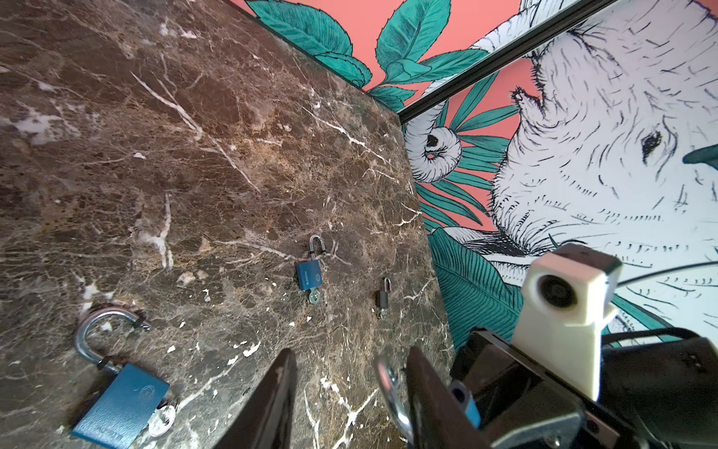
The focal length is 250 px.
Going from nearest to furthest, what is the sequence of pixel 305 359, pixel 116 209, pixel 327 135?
pixel 116 209 < pixel 305 359 < pixel 327 135

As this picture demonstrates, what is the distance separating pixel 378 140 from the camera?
2.105ft

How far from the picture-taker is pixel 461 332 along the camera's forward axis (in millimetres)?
735

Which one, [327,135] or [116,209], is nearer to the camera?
[116,209]

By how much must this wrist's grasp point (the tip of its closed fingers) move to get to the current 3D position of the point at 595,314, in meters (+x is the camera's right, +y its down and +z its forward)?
(0.138, 0.001, 0.047)

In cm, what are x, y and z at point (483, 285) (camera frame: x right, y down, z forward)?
(36.6, 17.9, 69.8)

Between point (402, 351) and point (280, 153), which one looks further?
point (402, 351)

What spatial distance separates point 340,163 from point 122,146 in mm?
325

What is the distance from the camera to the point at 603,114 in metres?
0.554

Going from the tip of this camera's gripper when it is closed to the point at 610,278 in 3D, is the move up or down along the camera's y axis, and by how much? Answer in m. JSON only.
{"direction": "up", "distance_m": 0.019}

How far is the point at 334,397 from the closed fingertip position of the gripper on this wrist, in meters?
0.317

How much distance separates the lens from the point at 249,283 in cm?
30.0

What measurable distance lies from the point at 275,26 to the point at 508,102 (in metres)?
0.596

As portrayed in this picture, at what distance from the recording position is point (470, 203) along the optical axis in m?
0.726

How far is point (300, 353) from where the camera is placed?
32.8 centimetres

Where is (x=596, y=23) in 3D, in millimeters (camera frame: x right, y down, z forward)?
(549, -403, 563)

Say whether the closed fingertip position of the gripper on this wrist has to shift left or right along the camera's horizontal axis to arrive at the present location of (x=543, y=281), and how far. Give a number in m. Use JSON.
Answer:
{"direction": "right", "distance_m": 0.121}

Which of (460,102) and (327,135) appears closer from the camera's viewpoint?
(327,135)

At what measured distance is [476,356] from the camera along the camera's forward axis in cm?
19.2

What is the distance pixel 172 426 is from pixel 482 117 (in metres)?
0.838

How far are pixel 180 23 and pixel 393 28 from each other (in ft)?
1.342

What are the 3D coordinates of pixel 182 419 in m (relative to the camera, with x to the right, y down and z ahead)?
(-0.151, 0.170, 0.226)

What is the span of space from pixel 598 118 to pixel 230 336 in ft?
2.635

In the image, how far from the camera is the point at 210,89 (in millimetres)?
325

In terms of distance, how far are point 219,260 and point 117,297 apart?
3.43 inches

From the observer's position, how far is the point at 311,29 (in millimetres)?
502

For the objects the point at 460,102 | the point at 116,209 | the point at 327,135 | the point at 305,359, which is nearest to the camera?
the point at 116,209
